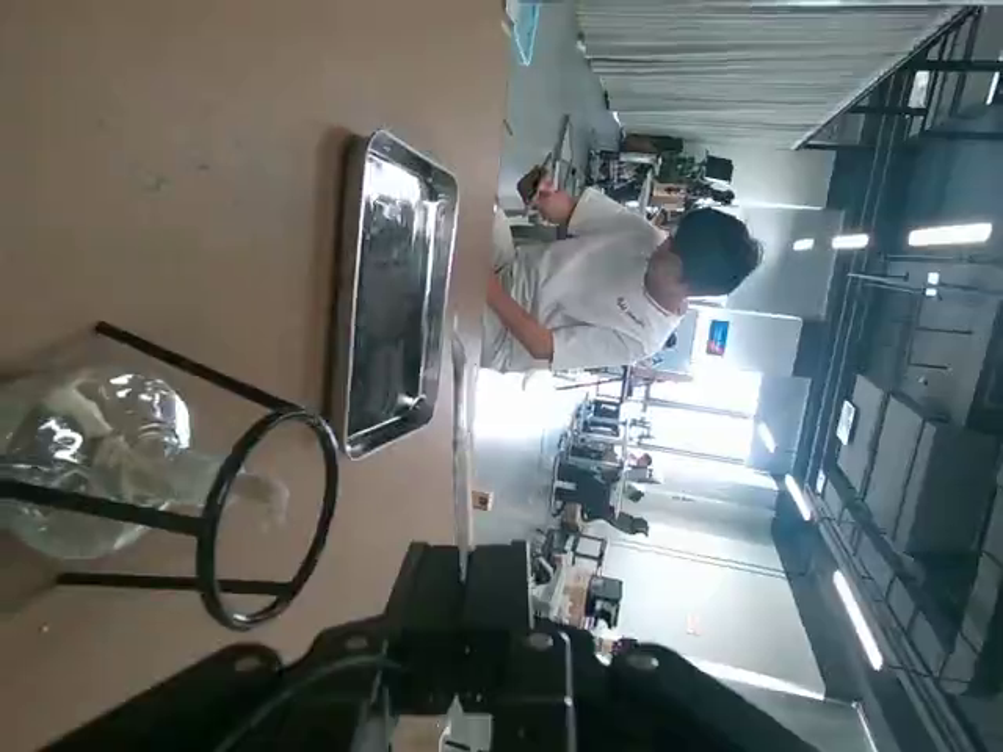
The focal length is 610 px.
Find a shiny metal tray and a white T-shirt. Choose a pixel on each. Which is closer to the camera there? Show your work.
Shiny metal tray: at (398, 226), depth ≈ 55.6 cm
White T-shirt: at (580, 282), depth ≈ 160.4 cm
Depths: 55.6 < 160.4
Answer: shiny metal tray
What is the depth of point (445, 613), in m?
0.113
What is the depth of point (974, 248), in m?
4.243
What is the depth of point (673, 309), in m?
1.522
